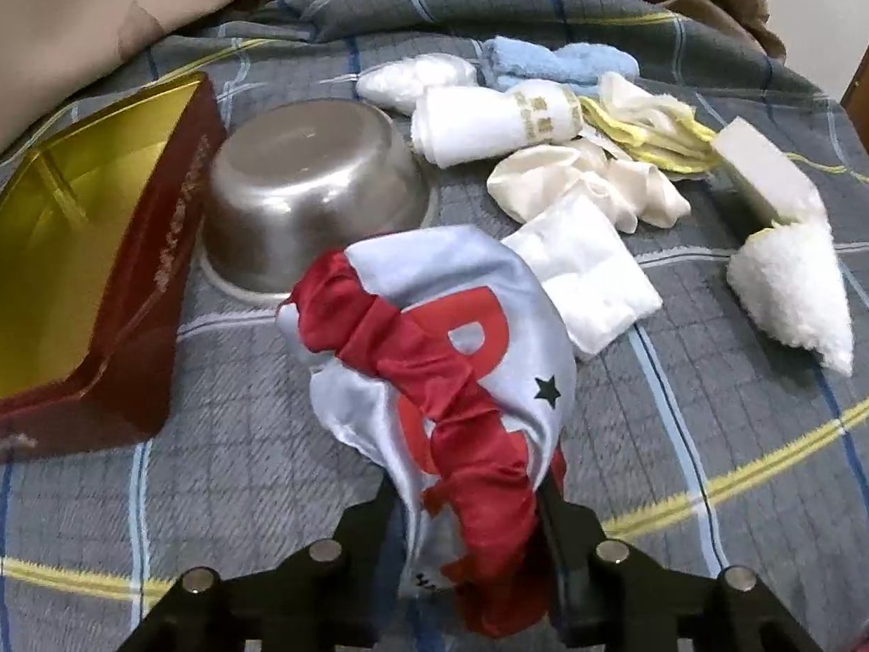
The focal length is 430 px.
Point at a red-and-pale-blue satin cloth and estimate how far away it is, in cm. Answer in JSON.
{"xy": [448, 361], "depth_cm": 10.5}
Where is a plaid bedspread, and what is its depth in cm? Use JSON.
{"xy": [722, 431], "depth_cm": 14.8}
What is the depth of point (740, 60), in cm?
27.9
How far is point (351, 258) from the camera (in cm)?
11.1
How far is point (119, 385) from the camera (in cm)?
11.2
